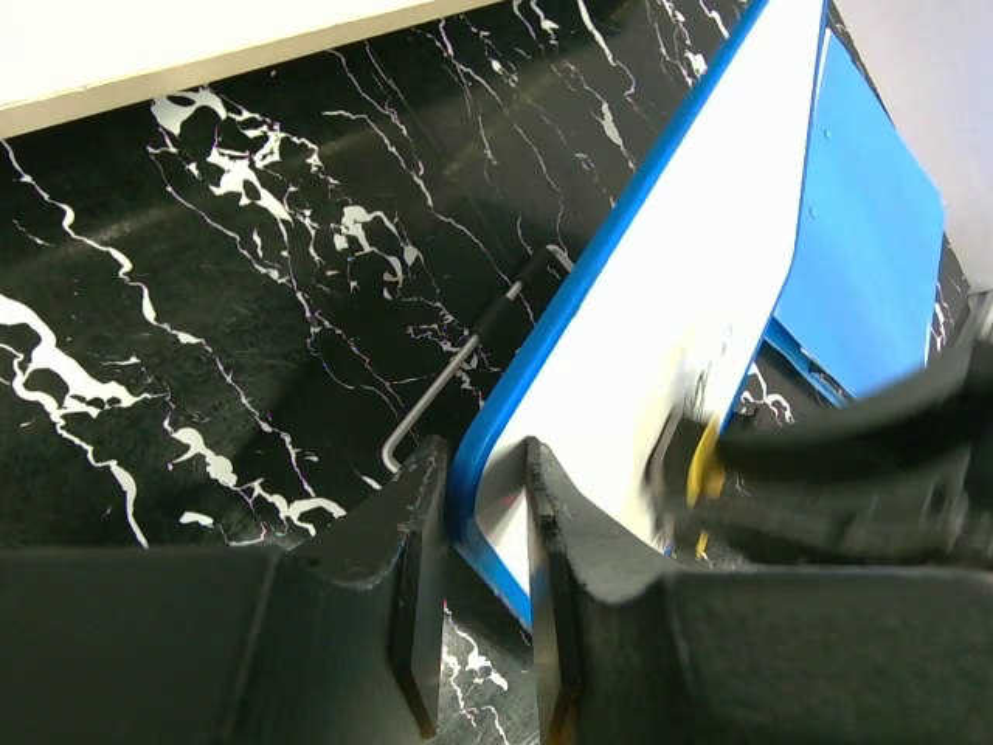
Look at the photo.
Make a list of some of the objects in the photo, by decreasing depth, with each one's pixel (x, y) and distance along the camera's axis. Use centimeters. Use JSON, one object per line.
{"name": "white panel", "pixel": [928, 61], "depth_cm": 60.0}
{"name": "blue board", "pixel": [857, 300], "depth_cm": 49.2}
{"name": "metal rod", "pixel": [458, 360], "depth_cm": 29.0}
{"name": "white panel", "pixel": [61, 61], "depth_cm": 16.6}

